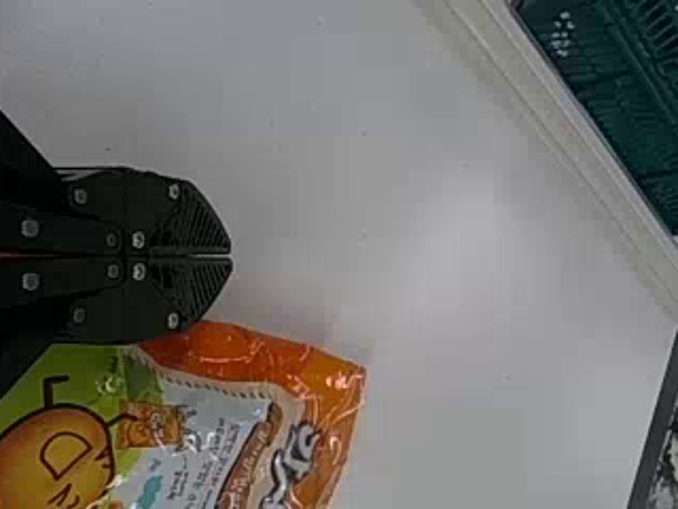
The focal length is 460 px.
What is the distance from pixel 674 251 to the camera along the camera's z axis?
386 millimetres

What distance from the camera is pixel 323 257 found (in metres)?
0.259

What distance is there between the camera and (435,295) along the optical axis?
0.298 metres

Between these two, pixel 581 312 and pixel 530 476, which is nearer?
pixel 530 476

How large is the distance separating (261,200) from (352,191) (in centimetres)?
5.6

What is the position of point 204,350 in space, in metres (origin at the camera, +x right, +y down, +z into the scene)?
(-0.057, 0.042, 0.203)

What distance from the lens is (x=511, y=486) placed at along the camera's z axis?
0.329 meters

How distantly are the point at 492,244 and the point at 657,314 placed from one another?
25.1 centimetres

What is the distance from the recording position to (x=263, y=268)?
0.241 metres

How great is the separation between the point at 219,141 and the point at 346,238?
0.086m

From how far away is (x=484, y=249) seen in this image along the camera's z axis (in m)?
0.321

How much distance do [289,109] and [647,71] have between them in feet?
0.855

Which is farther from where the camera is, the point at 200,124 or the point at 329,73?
the point at 329,73

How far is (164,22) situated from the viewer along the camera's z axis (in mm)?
221

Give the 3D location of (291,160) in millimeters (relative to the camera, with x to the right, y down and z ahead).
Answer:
(-25, -51, 251)

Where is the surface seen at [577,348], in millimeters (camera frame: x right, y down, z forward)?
(201, 80, 373)

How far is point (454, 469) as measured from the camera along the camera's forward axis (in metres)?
0.303

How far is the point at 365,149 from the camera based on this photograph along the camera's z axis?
0.900 ft

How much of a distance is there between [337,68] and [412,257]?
122 mm

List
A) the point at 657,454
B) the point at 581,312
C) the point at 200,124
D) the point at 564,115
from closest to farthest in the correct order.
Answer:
the point at 200,124 → the point at 564,115 → the point at 581,312 → the point at 657,454

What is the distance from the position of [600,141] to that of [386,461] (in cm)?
27.6

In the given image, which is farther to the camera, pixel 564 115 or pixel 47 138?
pixel 564 115

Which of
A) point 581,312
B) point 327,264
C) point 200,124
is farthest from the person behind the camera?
point 581,312
